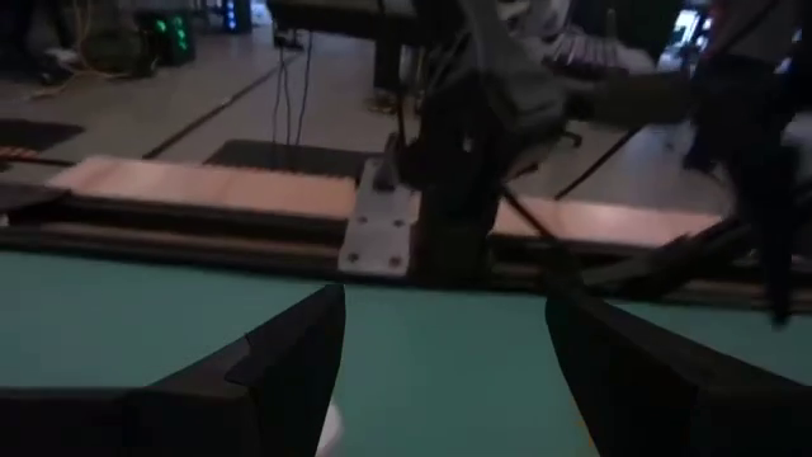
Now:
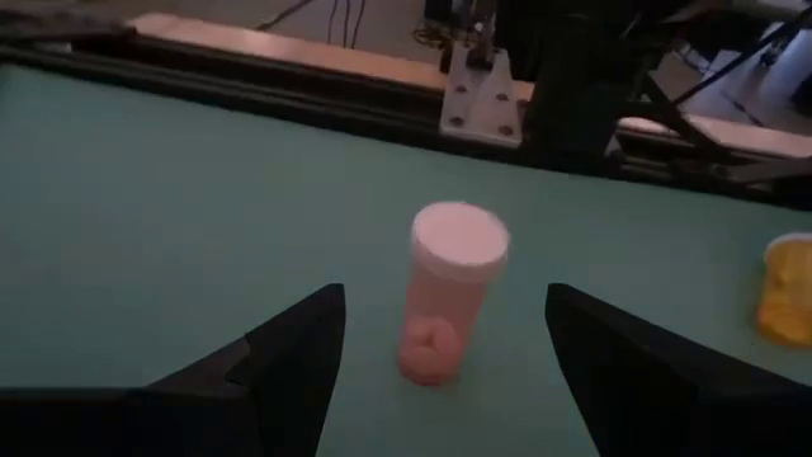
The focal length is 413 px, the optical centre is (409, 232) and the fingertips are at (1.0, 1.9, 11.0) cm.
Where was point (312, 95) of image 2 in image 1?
[232, 240]
